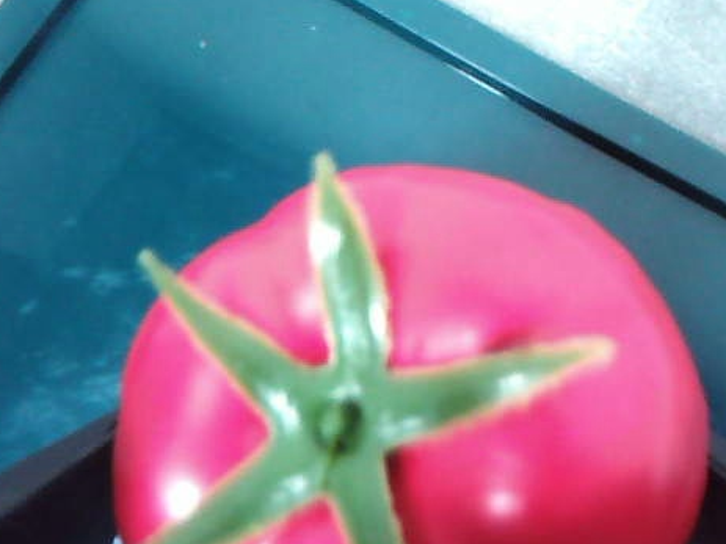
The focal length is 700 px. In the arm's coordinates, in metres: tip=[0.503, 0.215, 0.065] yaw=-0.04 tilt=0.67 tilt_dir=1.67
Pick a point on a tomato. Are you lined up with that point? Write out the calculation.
Tomato: pixel (532, 510)
Where the gripper would land if it went straight down: (396, 426)
Offset right in the picture ≈ 0.017 m
Offset up in the picture ≈ -0.010 m
Picture right, in the arm's axes = (cos(yaw), sin(yaw)) = (cos(-0.04), sin(-0.04)) = (0.999, -0.040)
Picture up, in the arm's axes = (-sin(yaw), cos(yaw)) = (0.040, 0.999)
Move = offset right × picture right + offset up × picture up = 0.017 × (0.999, -0.040) + (-0.010) × (0.040, 0.999) = (0.017, -0.011) m
New position = tip + move = (0.503, 0.215) + (0.017, -0.011) = (0.520, 0.204) m
Distance to move = √(0.017² + (-0.011)²) = 0.02025 m
Lined up (within 0.02 m)? 0.02025 ≥ 0.02, so no
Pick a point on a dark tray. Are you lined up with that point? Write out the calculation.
Dark tray: pixel (192, 43)
Where the gripper would land if it went straight down: (396, 426)
Offset right in the picture ≈ -0.048 m
Offset up in the picture ≈ 0.085 m
Picture right, in the arm's axes = (cos(yaw), sin(yaw)) = (cos(-0.04), sin(-0.04)) = (0.999, -0.040)
Picture up, in the arm's axes = (-sin(yaw), cos(yaw)) = (0.040, 0.999)
Move = offset right × picture right + offset up × picture up = -0.048 × (0.999, -0.040) + 0.085 × (0.040, 0.999) = (-0.045, 0.087) m
New position = tip + move = (0.503, 0.215) + (-0.045, 0.087) = (0.458, 0.302) m
Distance to move = √((-0.045)² + 0.087²) = 0.098 m
Lined up (within 0.02 m)? 0.098 ≥ 0.02, so no
